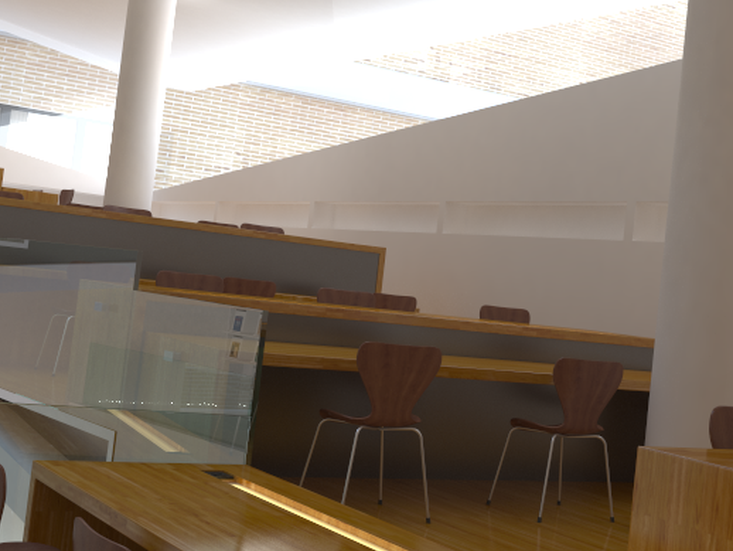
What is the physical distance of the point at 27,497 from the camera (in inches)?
163

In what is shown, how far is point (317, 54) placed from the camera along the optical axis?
1246 cm

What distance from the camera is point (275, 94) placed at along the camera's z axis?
13186mm

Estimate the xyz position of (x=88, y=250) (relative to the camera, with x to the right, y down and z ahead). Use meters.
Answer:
(-1.28, -0.12, 5.80)

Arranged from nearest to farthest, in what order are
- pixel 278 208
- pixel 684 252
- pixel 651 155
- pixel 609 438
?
1. pixel 684 252
2. pixel 609 438
3. pixel 651 155
4. pixel 278 208

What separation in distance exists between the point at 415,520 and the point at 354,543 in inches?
68.4

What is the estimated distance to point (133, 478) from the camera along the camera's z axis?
394cm

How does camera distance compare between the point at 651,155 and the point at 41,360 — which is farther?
the point at 651,155

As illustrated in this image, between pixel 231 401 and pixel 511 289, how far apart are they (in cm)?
489

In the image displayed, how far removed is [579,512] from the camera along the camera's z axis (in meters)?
5.67

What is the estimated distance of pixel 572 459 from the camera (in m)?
6.63

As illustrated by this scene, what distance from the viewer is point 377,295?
855 centimetres

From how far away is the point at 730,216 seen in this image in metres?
5.10

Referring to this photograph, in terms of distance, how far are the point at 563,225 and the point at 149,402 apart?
470cm

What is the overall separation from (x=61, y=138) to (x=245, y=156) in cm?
302

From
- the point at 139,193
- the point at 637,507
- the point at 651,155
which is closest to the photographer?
the point at 637,507

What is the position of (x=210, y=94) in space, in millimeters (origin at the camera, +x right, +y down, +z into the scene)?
(-1831, -2123, 14648)

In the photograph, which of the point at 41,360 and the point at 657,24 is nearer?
the point at 41,360

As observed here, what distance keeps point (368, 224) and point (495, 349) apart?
5.19 meters

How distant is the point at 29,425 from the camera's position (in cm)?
414

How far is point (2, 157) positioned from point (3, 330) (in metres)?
8.76

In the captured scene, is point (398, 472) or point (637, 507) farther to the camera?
point (398, 472)

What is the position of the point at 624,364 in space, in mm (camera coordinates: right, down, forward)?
(1411, 485, 6860)
